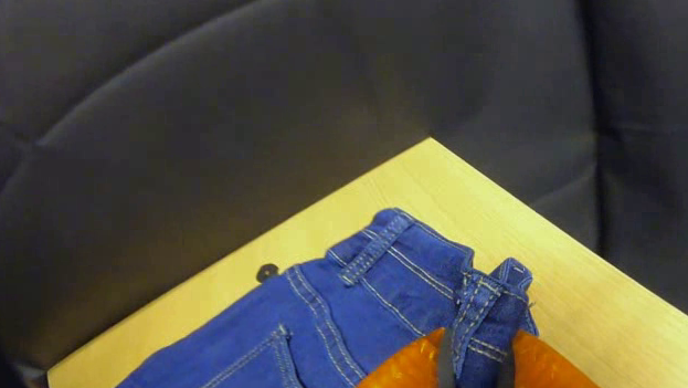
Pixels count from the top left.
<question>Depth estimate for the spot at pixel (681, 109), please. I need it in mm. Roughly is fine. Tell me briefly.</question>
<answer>Approximately 278 mm.</answer>
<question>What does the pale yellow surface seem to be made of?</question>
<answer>Wood or wood laminate</answer>
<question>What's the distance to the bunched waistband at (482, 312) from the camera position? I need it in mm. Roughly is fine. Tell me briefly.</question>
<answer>The camera is 134 mm from the bunched waistband at (482, 312).</answer>
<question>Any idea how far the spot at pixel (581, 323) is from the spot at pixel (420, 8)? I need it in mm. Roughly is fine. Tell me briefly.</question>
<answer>Close to 275 mm.</answer>
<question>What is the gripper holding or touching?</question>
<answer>A pair of blue jeans</answer>
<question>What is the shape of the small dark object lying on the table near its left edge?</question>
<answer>Roughly round</answer>
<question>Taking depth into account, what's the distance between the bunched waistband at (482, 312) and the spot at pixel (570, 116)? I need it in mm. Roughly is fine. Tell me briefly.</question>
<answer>My estimate is 386 mm.</answer>
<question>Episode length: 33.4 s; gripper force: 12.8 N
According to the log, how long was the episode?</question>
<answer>33.4 s</answer>
